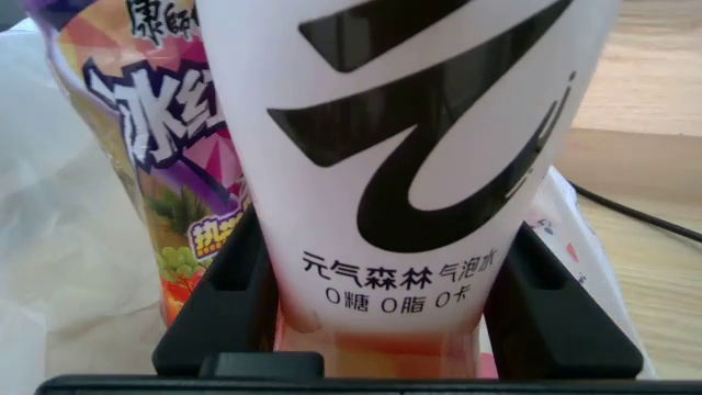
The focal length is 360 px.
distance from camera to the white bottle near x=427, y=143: 5 cm
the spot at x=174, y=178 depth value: 11 cm
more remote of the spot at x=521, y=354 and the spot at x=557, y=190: The spot at x=557, y=190
